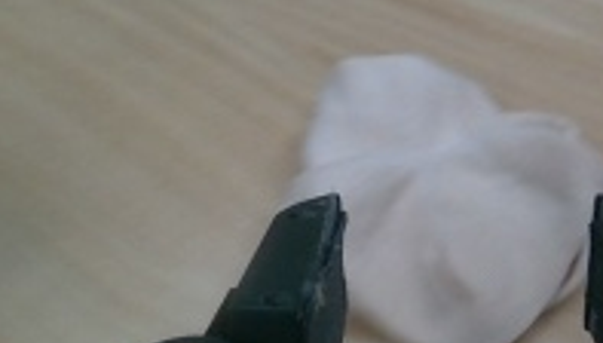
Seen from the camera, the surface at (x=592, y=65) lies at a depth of 23 centimeters.
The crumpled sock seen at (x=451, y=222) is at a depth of 17 centimeters.
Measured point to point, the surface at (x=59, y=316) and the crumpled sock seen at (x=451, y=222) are 12 centimeters apart.
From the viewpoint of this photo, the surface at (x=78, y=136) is 25 centimeters away.
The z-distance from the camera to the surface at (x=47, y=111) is 26 centimeters.
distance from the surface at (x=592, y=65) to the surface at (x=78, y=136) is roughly 18 centimeters
